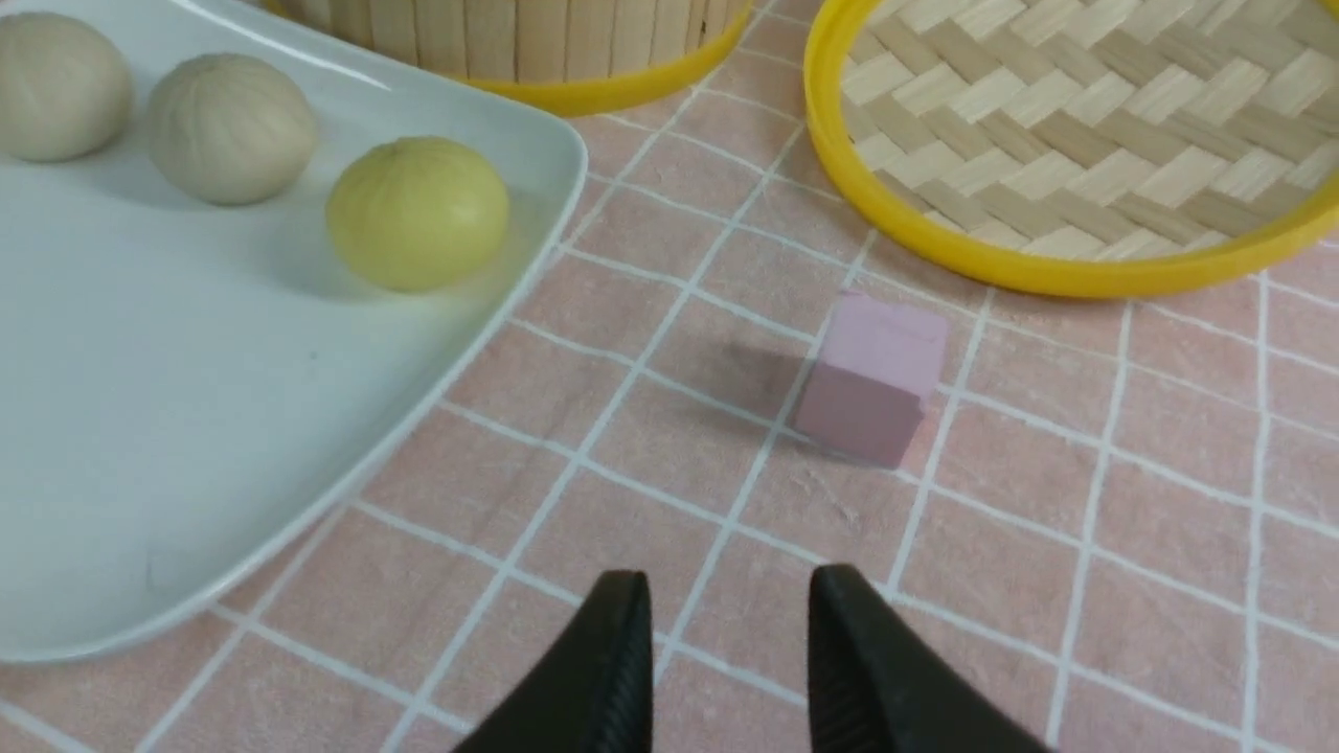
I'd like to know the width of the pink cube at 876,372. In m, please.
about 0.032 meters
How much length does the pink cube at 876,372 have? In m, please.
about 0.047 meters
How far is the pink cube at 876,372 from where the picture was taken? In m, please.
about 0.266 meters
